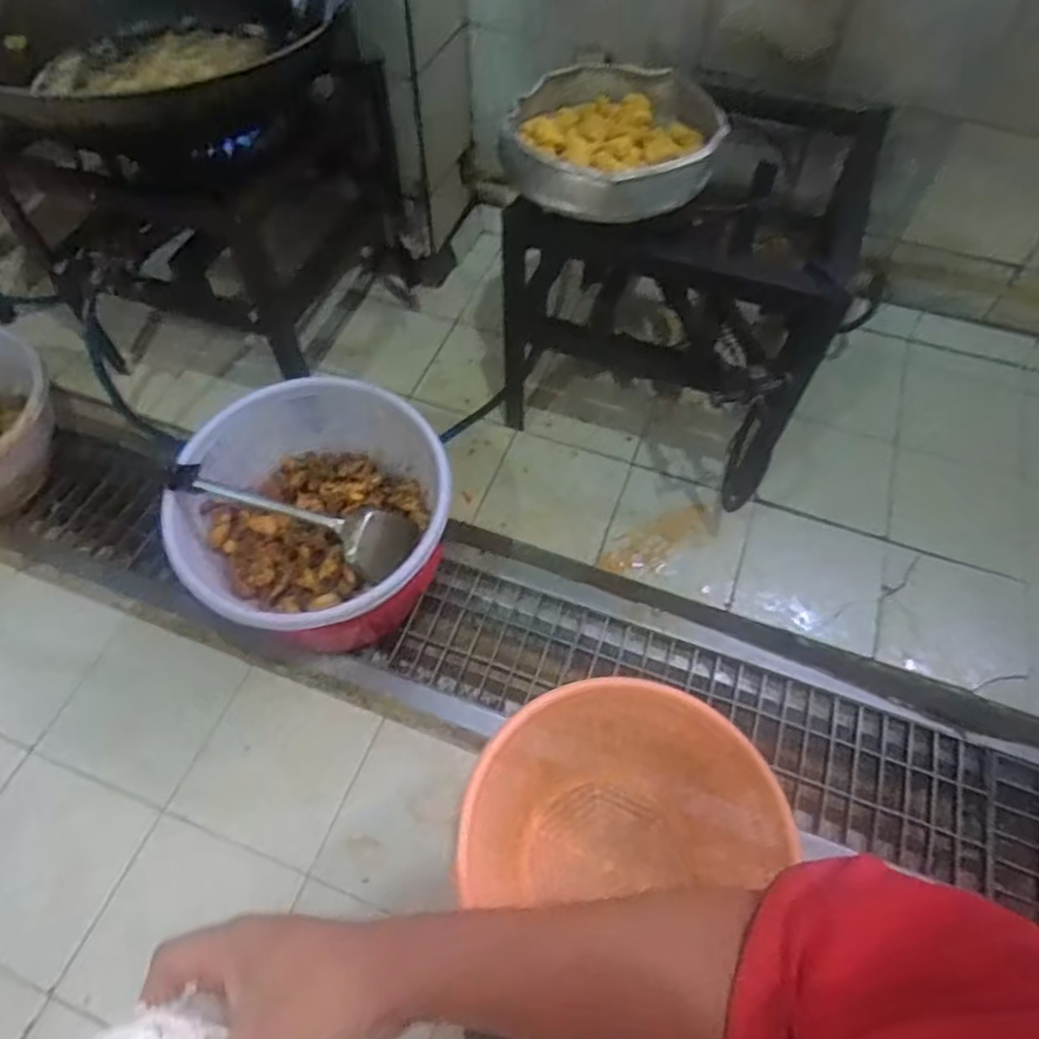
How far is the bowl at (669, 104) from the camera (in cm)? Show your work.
Edge pixels: (497, 140), (725, 139)
Physical span ≈ 40.8 cm
Apparent span = √((725 - 497)² + (140 - 139)²) = 228 px
Focal length ≈ 690 px
Depth = focal length · physical span / apparent span = 690 · 40.8 / 228 = 123.5 cm
